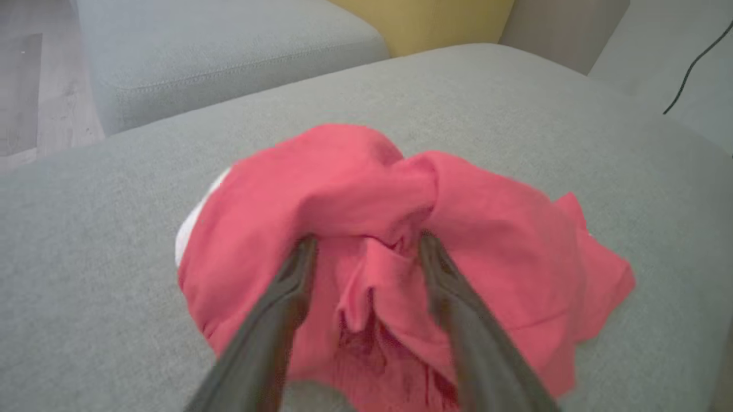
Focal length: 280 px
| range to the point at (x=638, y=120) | 35.9 cm |
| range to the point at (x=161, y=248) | 17.3 cm |
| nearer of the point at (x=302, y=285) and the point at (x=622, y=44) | the point at (x=302, y=285) |
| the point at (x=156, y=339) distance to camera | 14.0 cm |
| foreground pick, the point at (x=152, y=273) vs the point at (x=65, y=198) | the point at (x=152, y=273) |
